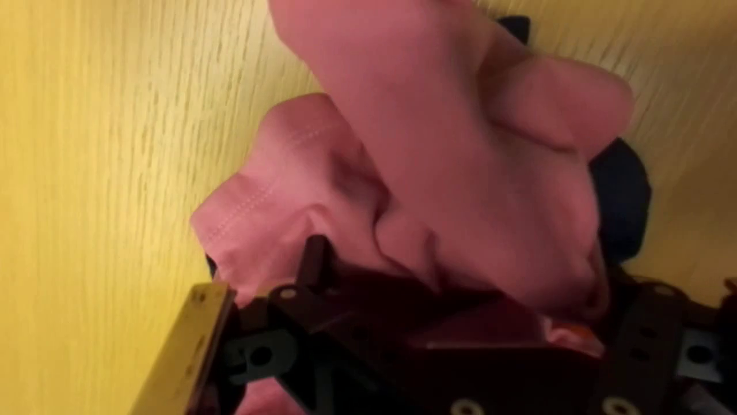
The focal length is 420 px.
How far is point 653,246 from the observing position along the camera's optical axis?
0.644 ft

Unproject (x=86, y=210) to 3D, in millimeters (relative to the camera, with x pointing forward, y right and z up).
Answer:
(241, -161, -1)

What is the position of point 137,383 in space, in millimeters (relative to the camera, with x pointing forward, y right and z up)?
(282, -155, -116)

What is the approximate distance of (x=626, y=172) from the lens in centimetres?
17.9

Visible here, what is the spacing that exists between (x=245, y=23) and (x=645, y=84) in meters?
0.174

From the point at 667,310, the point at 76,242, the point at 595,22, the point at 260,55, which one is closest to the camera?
the point at 667,310

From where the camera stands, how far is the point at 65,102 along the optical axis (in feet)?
0.721

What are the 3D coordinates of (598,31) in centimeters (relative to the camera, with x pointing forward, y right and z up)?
(17.0, 9.2, 7.1)

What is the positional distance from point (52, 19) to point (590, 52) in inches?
9.77

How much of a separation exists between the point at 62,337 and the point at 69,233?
0.266 ft

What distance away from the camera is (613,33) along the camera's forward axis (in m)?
0.169

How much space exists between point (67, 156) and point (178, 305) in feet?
0.338

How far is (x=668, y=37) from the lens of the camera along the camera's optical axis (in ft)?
0.547

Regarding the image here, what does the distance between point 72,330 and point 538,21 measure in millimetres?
321

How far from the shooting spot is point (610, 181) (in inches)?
7.12

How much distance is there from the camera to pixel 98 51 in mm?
207

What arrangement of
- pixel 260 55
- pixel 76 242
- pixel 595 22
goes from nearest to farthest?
pixel 595 22 → pixel 260 55 → pixel 76 242

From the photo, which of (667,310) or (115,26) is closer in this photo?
(667,310)

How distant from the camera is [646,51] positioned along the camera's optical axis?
17.0cm

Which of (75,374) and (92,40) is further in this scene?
(75,374)

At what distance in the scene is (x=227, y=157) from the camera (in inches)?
8.51

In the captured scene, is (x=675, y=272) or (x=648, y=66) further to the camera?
(x=675, y=272)

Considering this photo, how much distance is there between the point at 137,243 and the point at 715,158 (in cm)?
29.0
